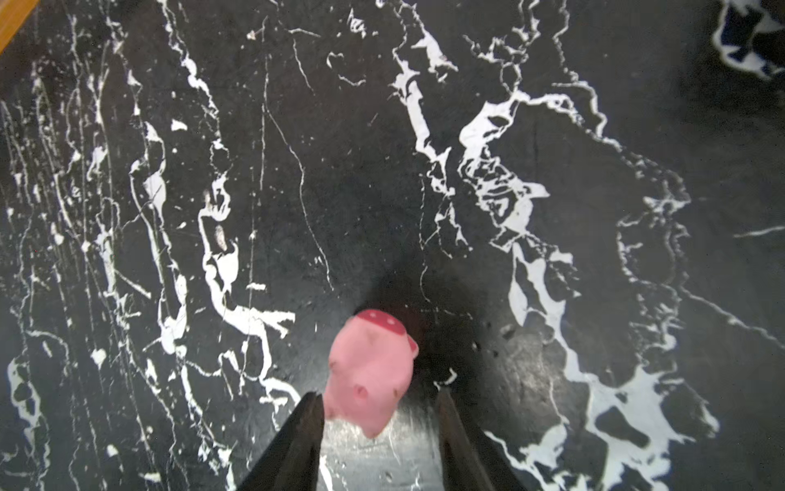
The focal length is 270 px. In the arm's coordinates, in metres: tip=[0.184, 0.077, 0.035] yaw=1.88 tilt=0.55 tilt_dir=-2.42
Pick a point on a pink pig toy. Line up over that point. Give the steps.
Pink pig toy: pixel (368, 373)
Where the gripper would land: (382, 405)
Gap right in the image ≈ -0.004 m
Gap up in the image ≈ 0.010 m
Image right, in the arm's axes = (cos(yaw), sin(yaw)) = (cos(1.88), sin(1.88)) = (-0.304, 0.953)
Image up, in the arm's axes = (-sin(yaw), cos(yaw)) = (-0.953, -0.304)
Move = gap right × image right + gap up × image up = -0.004 × (-0.304, 0.953) + 0.010 × (-0.953, -0.304) = (-0.008, -0.007) m
Target = tip + move = (0.184, 0.077) + (-0.008, -0.007) = (0.176, 0.070) m
Length of the move = √((-0.008)² + (-0.007)²) = 0.011 m
Lined up before the move (within 0.02 m)? 0.011 < 0.02, so yes
